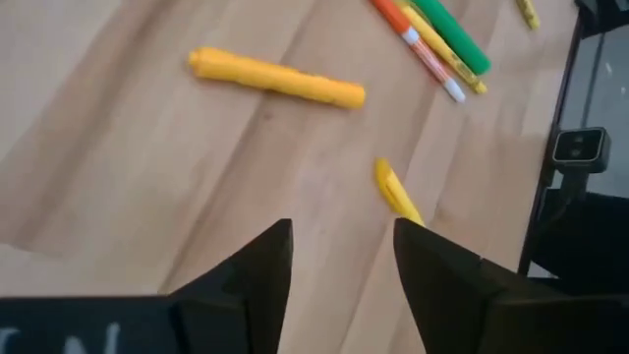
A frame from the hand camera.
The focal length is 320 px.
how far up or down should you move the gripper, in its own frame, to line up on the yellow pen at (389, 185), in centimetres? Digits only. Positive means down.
4

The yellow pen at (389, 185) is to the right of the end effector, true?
Yes.

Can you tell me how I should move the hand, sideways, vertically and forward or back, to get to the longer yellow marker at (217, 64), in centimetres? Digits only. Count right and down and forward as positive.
[-7, -6, 10]

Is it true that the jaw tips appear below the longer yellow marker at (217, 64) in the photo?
Yes.

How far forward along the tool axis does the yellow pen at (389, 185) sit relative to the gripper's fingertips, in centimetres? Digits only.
15

